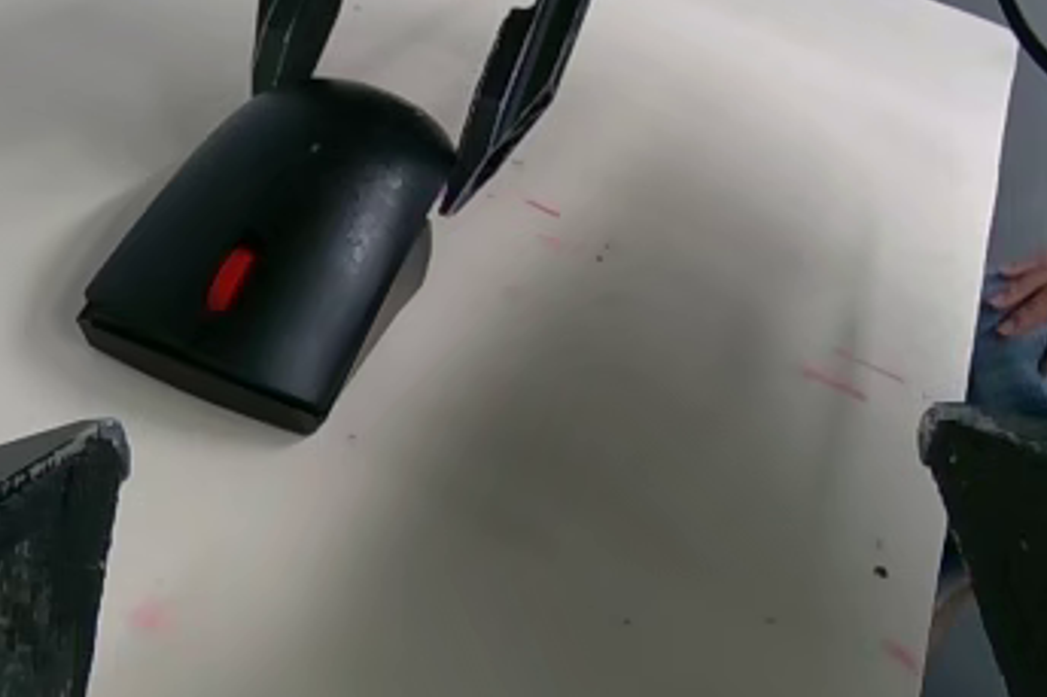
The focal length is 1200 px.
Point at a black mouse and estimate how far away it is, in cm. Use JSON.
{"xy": [248, 287], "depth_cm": 25.7}
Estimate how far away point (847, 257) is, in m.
0.401
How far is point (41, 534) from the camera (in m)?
0.083
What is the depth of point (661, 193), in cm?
40.4
